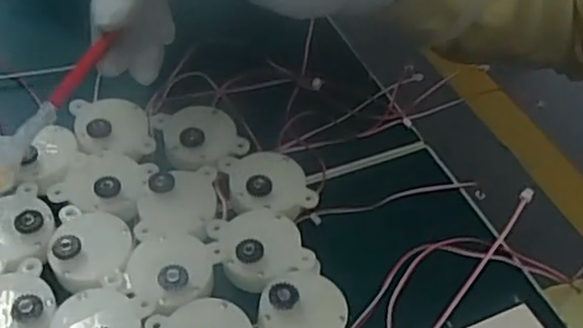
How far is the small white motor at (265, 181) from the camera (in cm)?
29.7
